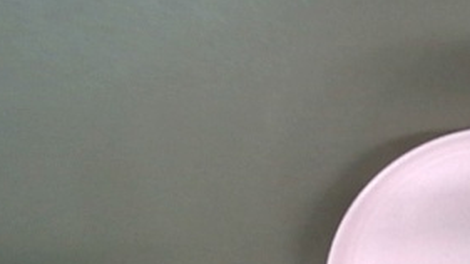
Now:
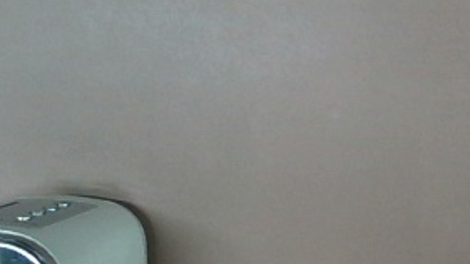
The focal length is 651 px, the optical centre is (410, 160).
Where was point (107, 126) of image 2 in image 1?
out of view
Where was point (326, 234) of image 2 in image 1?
out of view
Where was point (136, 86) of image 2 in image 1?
out of view
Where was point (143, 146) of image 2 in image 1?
out of view
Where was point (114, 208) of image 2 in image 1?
out of view
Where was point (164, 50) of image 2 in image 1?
out of view
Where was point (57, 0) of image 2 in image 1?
out of view
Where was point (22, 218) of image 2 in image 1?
out of view
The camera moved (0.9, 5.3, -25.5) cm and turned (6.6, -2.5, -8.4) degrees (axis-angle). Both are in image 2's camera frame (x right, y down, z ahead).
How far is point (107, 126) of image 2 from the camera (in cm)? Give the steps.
Same point in image 1: out of view, so can't triangulate
Depth by eye ≈ 63.8 cm
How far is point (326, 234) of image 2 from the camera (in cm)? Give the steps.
Same point in image 1: out of view, so can't triangulate
Depth by eye ≈ 65.1 cm
